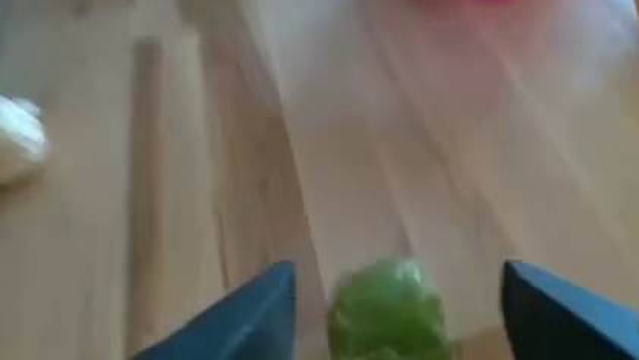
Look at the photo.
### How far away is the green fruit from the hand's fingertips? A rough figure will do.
approximately 6 centimeters

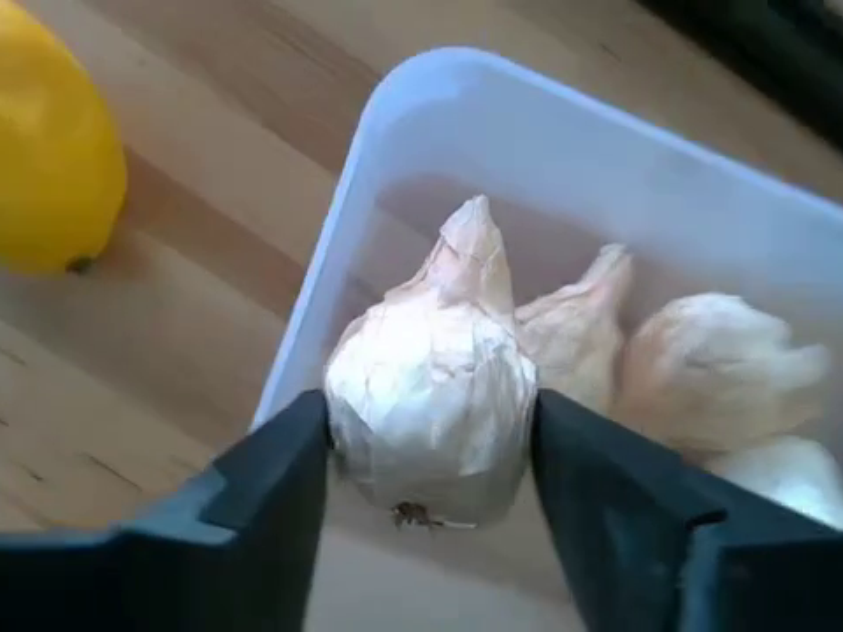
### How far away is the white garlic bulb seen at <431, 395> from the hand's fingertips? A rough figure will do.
approximately 2 centimeters

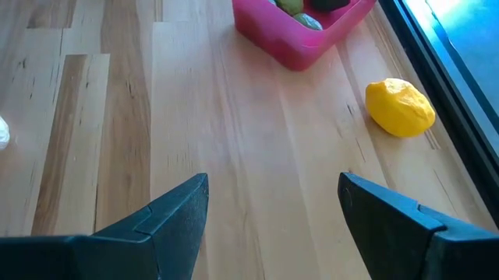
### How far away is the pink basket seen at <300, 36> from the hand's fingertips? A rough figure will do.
approximately 18 centimeters

